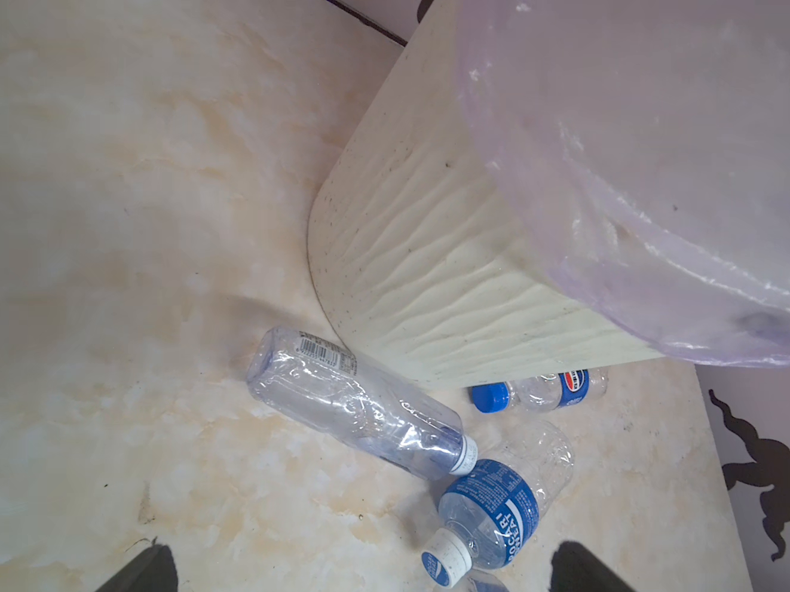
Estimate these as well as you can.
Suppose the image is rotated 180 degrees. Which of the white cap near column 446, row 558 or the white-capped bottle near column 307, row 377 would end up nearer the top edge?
the white cap
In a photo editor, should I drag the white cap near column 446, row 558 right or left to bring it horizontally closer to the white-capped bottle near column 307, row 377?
left
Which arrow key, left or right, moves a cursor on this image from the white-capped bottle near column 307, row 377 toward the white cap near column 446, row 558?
right
